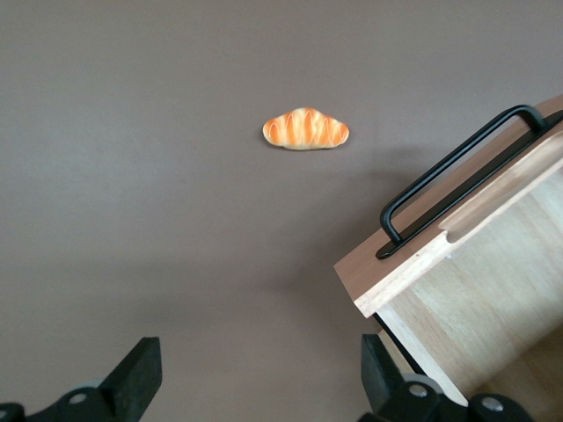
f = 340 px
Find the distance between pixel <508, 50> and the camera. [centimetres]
53.7 centimetres.

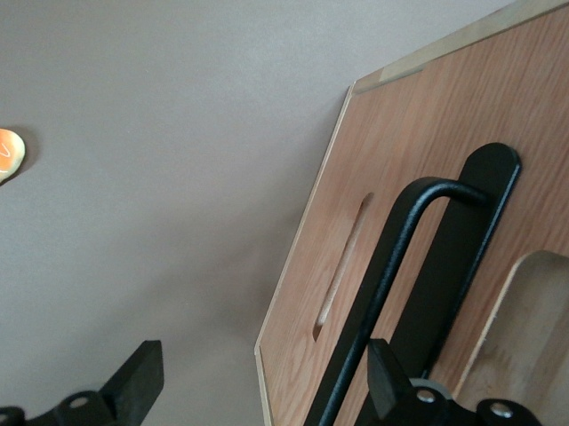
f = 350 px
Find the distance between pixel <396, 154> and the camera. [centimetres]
22.9 centimetres.

